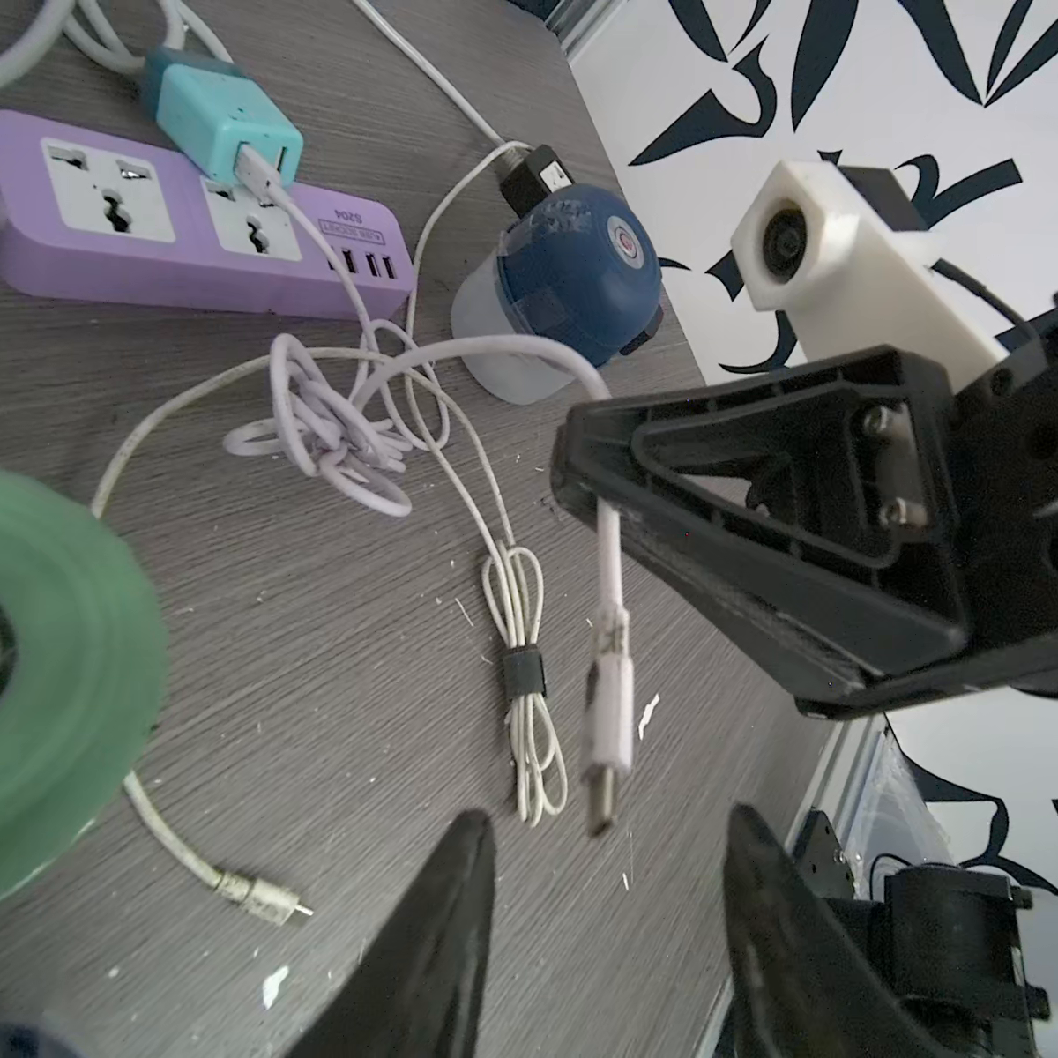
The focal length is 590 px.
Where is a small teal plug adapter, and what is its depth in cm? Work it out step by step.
Location: (208, 104)
Endpoints: (184, 153), (255, 82)
Size in pixels = sqrt((255 - 184)^2 + (153 - 82)^2) = 100 px
Actual size ≈ 4.2 cm
Distance from the camera = focal length * actual size / size in pixels = 590 * 4.2 / 100 = 24.8 cm
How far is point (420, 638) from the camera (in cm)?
28.9
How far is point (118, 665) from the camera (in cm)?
11.7
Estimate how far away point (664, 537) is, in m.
0.110
